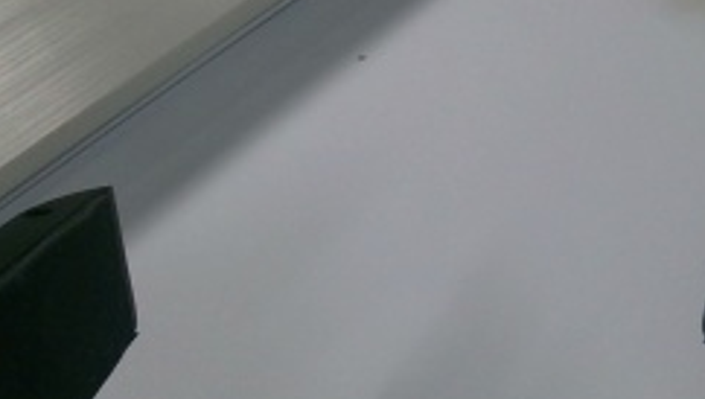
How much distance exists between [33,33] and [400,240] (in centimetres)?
16.4

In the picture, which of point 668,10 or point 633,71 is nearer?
point 633,71

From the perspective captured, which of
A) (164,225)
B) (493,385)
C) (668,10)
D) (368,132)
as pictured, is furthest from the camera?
(668,10)

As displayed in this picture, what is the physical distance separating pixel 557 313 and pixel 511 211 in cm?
3.8

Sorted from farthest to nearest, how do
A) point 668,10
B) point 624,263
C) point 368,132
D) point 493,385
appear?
1. point 668,10
2. point 368,132
3. point 624,263
4. point 493,385

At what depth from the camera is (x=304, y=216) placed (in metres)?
0.20

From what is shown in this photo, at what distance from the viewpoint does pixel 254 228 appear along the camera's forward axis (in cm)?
20.0

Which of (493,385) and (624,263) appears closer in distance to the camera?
(493,385)

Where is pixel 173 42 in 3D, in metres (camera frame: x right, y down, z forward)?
(-0.065, -0.057, 0.237)

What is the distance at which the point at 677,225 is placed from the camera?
19.0 centimetres

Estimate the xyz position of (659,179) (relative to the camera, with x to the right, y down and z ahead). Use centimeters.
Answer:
(10.0, -0.7, 20.2)

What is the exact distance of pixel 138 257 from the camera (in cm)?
19.6

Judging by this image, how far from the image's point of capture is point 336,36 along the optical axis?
0.851 feet

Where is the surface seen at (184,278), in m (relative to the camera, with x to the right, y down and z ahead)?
(-0.050, 0.024, 0.190)

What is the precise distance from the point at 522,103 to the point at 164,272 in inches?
5.35

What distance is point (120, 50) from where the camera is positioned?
0.24m

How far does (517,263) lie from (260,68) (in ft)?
0.41

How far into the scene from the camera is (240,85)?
9.58 inches

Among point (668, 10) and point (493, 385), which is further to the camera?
point (668, 10)

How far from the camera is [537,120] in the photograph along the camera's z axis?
0.22 m

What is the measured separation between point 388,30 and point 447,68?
0.03 meters

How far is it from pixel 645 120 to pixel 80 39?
20.8 centimetres

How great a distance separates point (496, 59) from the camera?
244mm
